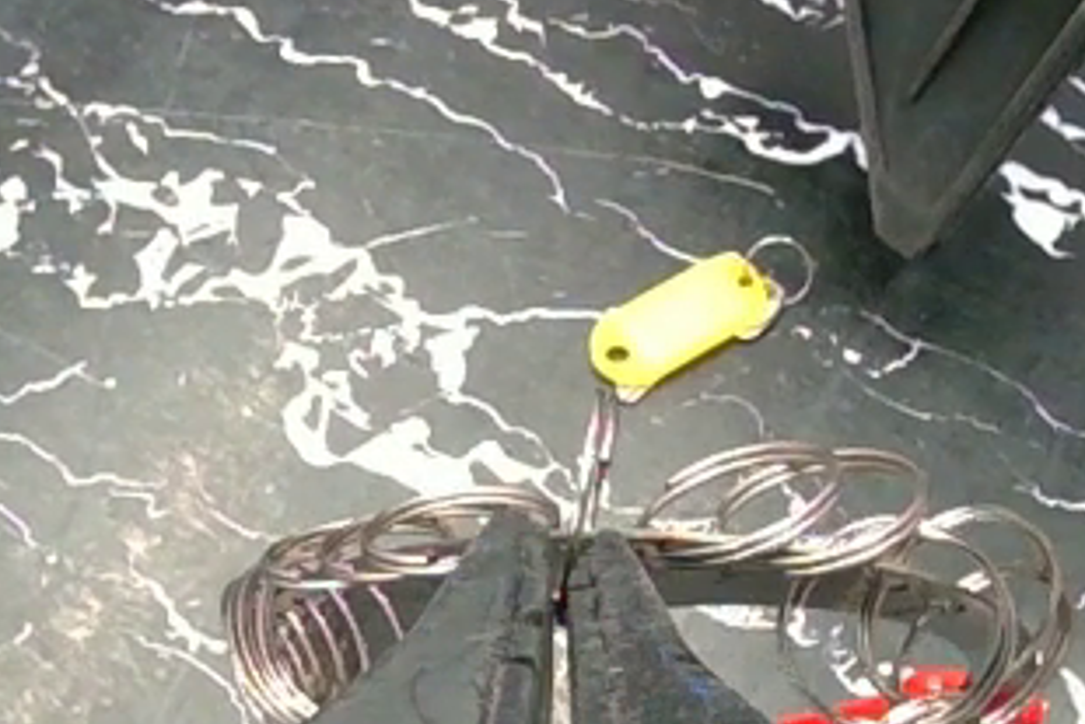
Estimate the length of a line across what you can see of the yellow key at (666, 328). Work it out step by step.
Actual size ≈ 5.1 cm
Edges: (593, 365), (768, 277)
Size in pixels = √((768 - 593)² + (365 - 277)²) = 196 px
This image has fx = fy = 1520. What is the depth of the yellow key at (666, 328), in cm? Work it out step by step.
Depth = focal length · actual size / size in pixels = 1520 · 5.1 / 196 = 39.6 cm
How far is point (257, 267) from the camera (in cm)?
39.4
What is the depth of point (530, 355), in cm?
38.2
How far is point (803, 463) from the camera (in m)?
0.364
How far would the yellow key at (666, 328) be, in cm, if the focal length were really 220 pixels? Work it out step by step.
Depth = focal length · actual size / size in pixels = 220 · 5.1 / 196 = 5.7 cm
